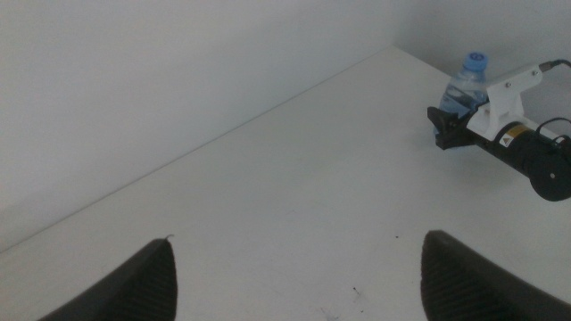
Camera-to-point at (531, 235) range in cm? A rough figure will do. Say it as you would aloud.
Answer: fifty-six centimetres
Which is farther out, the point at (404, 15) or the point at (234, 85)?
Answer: the point at (404, 15)
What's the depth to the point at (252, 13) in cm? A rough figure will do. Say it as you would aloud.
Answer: sixty-three centimetres
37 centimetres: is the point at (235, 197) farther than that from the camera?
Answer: yes
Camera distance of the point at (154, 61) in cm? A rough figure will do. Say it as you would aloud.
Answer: fifty-seven centimetres
